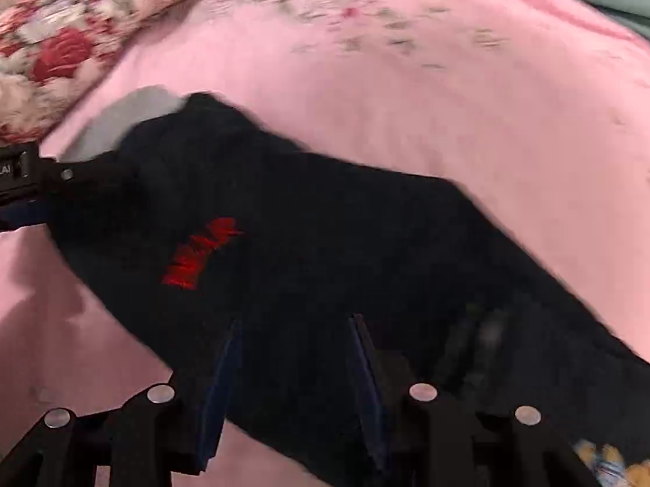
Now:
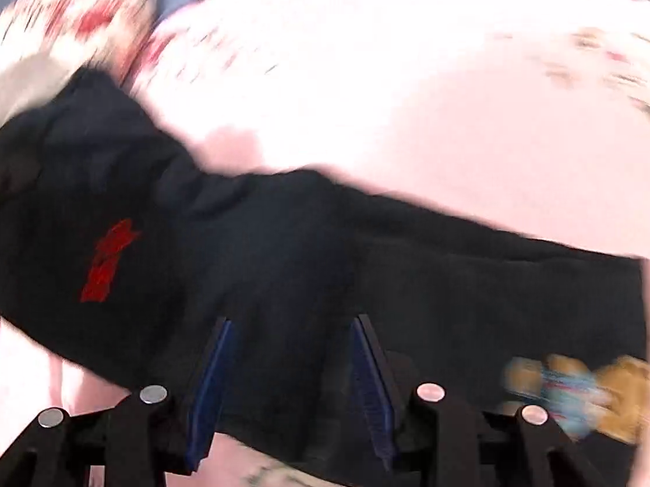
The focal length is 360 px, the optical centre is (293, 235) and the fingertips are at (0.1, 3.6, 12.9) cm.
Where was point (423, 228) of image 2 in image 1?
[545, 300]
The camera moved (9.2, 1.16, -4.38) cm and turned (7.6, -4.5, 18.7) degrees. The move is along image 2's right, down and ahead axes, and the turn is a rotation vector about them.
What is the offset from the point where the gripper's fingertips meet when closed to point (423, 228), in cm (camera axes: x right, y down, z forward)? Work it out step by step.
Match in image 1: (545, 300)
Lens distortion: too large to triangulate
Depth ≈ 21.0 cm
Right of the camera ≈ 8.0 cm
Down from the camera ≈ -0.4 cm
Offset = (right, down, depth) − fingertips = (8.0, -0.4, 21.0) − (0.1, 3.6, 12.9) = (7.9, -4.0, 8.1) cm
Would closing now pinch that exact spot? no
